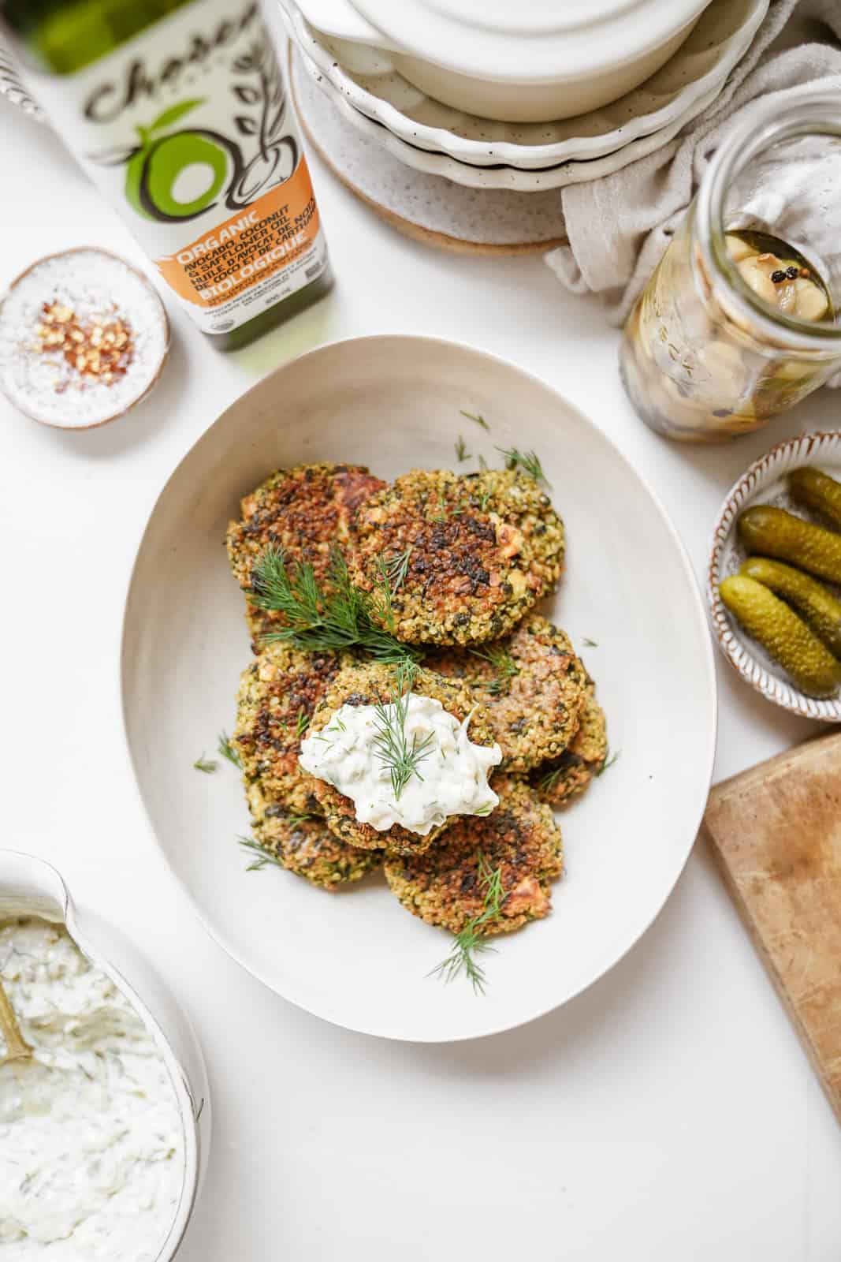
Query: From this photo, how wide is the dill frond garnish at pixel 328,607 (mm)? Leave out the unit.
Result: 36
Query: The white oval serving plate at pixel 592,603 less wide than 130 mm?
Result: no
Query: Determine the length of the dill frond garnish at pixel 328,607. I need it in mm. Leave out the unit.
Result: 69
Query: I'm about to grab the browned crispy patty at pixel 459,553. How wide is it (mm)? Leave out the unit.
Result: 79
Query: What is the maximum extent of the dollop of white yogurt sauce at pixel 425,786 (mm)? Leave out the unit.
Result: 70
